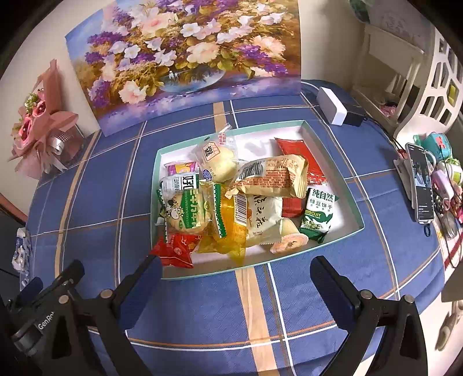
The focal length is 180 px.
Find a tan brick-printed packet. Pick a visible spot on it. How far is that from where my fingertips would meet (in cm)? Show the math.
Where the fingertips would meet: pixel (235, 252), depth ≈ 12.9 cm
Tan brick-printed packet: pixel (272, 176), depth ≈ 17.8 cm
Ahead = object depth - fingertip depth = 17.8 - 12.9 = 4.9 cm
Right of the fingertips ≈ 3.8 cm
Down from the fingertips ≈ -6.4 cm
Distance = √(ahead² + right² + down²) = √(4.9² + 3.8² + (-6.4)²) = 8.9 cm
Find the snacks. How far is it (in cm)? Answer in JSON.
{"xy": [231, 200], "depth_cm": 21.3}
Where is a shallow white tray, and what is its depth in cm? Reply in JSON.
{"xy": [330, 163], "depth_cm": 25.8}
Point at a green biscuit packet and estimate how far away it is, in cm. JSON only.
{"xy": [318, 214], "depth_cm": 21.7}
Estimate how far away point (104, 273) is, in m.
0.232
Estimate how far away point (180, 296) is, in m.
0.212
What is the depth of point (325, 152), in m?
0.265
